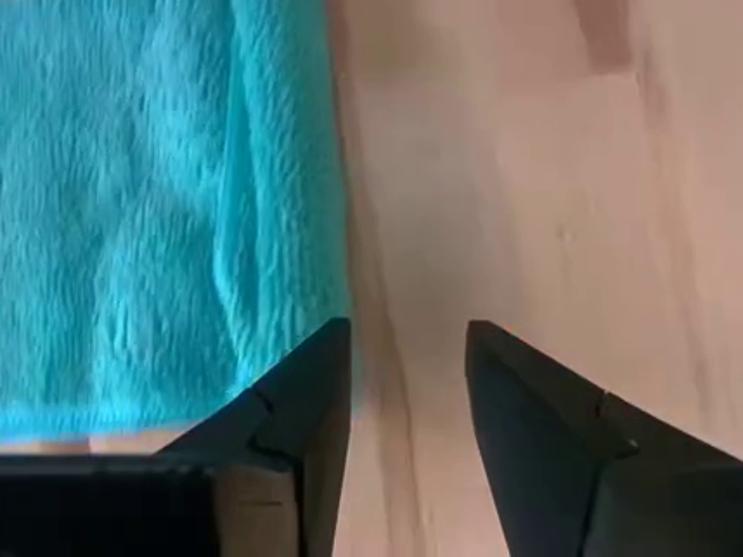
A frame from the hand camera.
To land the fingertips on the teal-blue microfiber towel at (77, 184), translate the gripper one hundred one millimetres left, fifteen millimetres up and seventy-three millimetres forward.
